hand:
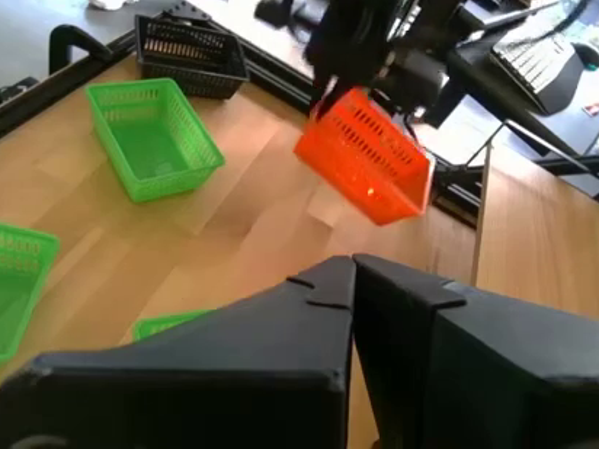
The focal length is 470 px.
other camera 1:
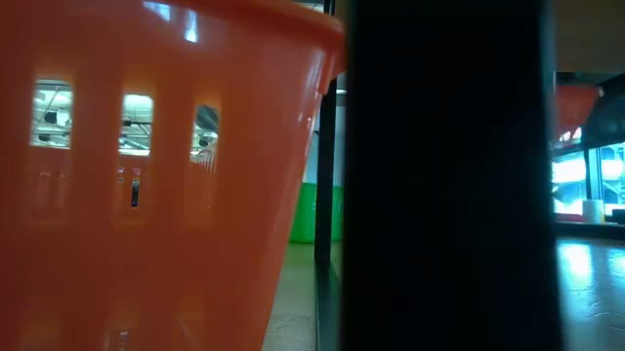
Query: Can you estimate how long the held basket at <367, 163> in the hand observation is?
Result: Around 0.154 m.
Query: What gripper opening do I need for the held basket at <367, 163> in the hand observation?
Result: Around 0.100 m.
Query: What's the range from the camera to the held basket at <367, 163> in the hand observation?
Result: Around 0.536 m.
